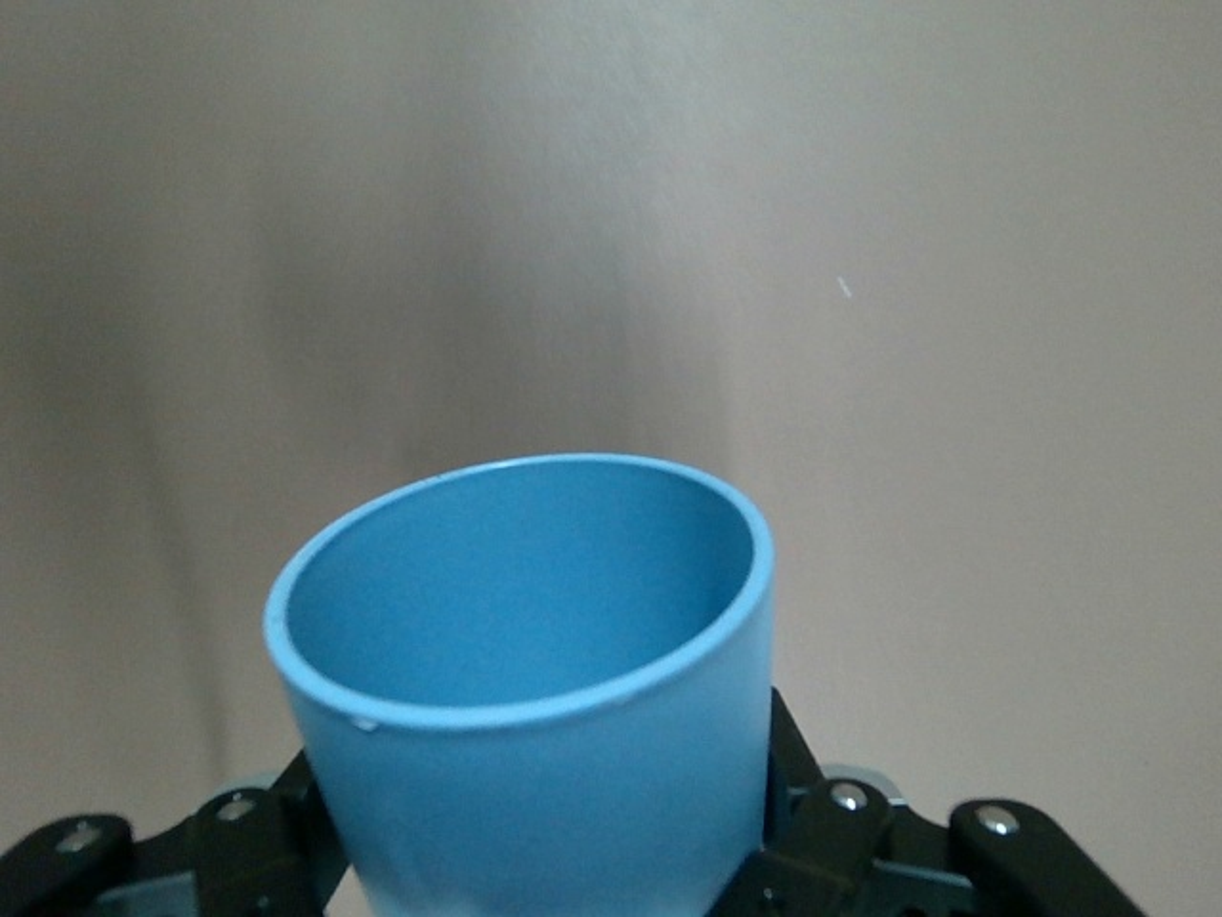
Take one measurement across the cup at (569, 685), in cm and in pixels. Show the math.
Physical span ≈ 7.6 cm
Edges: (285, 685), (770, 685)
Apparent span = 770 − 285 = 485 px
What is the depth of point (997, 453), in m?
0.251
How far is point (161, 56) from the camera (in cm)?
25.1
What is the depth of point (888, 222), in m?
0.256
